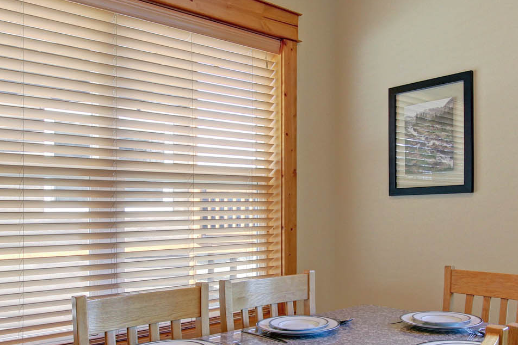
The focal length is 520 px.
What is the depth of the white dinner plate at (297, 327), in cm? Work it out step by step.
Edges: (256, 325), (339, 325)
Physical size ≈ 27.5 cm
Size in pixels = 339 - 256 = 83 px
Distance = focal length × physical size / size in pixels = 520 × 27.5 / 83 = 172.3 cm
